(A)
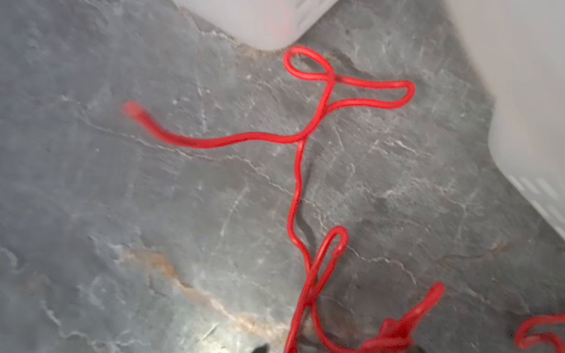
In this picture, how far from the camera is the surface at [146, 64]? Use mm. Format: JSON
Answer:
{"result_mm": 155}
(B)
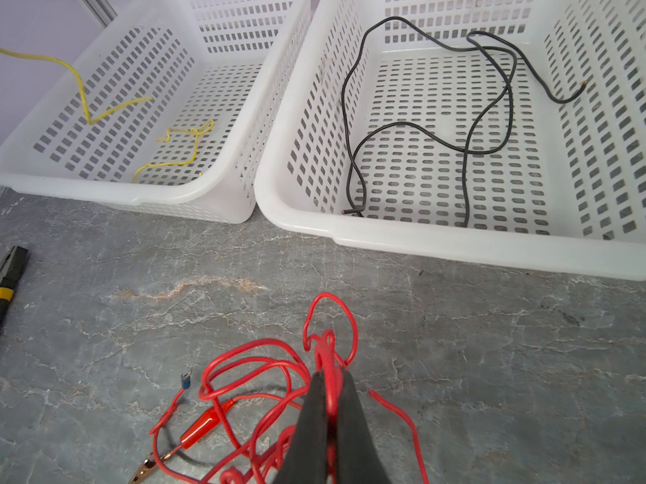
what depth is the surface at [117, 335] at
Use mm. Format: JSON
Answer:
{"result_mm": 276}
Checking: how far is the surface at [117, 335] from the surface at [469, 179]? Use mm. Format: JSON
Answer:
{"result_mm": 372}
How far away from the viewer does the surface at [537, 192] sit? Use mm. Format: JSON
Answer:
{"result_mm": 238}
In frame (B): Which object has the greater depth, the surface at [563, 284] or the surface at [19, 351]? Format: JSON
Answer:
{"result": "surface at [19, 351]"}
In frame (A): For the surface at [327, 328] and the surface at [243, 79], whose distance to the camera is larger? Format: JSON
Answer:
{"result": "surface at [243, 79]"}
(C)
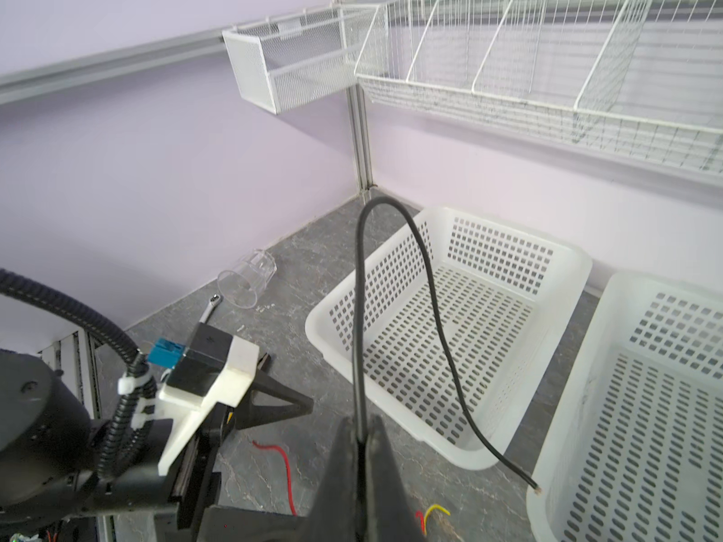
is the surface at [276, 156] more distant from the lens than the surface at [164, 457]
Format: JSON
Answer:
{"result": true}
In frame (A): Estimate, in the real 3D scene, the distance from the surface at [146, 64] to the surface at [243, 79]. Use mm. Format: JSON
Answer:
{"result_mm": 45}
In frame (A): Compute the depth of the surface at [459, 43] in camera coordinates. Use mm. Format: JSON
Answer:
{"result_mm": 120}
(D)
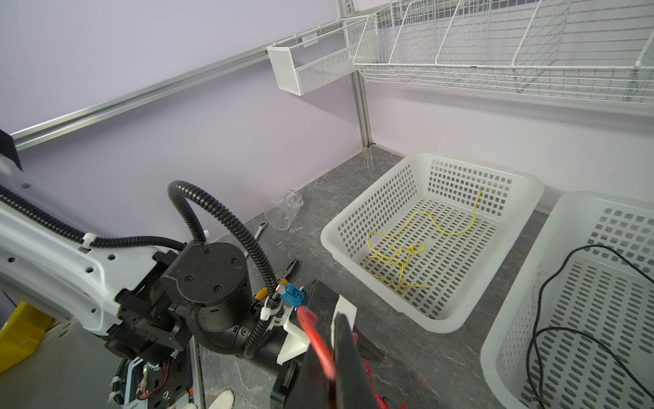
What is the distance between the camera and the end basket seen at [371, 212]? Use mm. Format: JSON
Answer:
{"result_mm": 512}
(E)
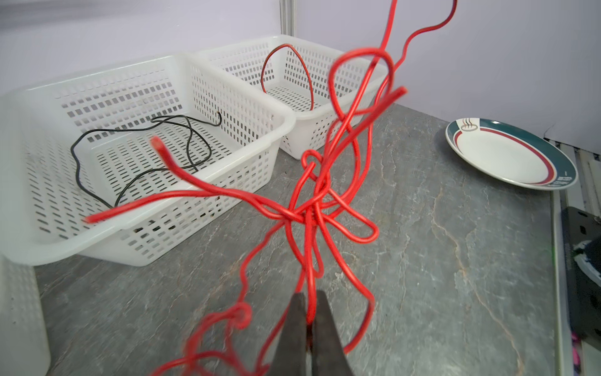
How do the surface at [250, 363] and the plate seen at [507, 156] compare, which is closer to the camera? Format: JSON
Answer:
{"result": "surface at [250, 363]"}
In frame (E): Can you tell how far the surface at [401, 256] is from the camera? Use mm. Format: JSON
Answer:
{"result_mm": 260}
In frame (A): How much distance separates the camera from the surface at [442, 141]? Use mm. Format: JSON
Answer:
{"result_mm": 118}
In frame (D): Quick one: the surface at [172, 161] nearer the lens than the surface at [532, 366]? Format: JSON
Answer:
{"result": false}
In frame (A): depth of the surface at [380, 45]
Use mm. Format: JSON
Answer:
{"result_mm": 129}
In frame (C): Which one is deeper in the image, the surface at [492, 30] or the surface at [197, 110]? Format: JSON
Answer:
{"result": "surface at [197, 110]"}
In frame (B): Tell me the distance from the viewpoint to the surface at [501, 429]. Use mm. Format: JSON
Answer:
{"result_mm": 182}
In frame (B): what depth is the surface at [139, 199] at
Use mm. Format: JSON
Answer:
{"result_mm": 197}
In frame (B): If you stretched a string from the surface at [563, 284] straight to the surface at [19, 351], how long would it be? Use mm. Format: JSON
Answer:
{"result_mm": 515}
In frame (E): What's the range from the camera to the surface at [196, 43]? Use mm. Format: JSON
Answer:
{"result_mm": 516}
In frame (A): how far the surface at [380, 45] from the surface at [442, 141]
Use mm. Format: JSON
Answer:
{"result_mm": 45}
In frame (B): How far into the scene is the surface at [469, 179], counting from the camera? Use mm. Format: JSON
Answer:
{"result_mm": 254}
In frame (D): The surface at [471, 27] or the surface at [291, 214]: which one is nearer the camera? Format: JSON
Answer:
{"result": "surface at [471, 27]"}
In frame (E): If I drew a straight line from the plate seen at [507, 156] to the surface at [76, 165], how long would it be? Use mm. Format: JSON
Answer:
{"result_mm": 696}
